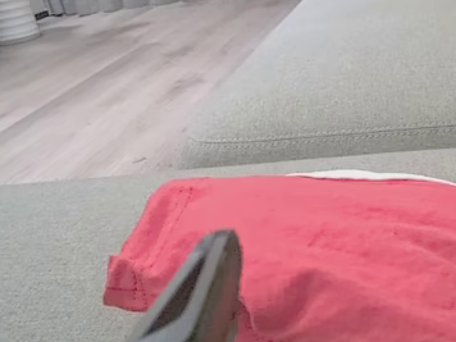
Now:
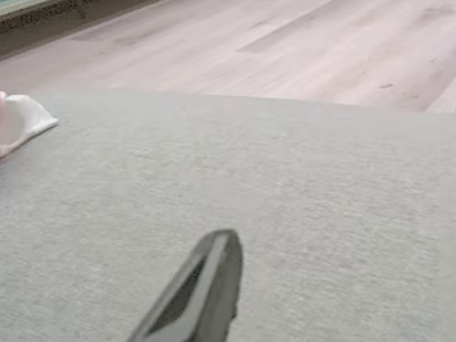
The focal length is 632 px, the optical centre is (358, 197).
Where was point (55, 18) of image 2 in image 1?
out of view
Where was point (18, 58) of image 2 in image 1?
out of view
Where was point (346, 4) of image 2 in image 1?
[93, 86]
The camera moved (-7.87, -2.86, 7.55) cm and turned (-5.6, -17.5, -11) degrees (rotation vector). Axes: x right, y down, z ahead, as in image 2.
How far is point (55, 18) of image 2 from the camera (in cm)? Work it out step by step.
In image 1: out of view, so can't triangulate
Depth by eye ≈ 248.8 cm
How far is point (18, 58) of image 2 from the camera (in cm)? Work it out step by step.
In image 1: out of view, so can't triangulate
Depth by eye ≈ 207.7 cm
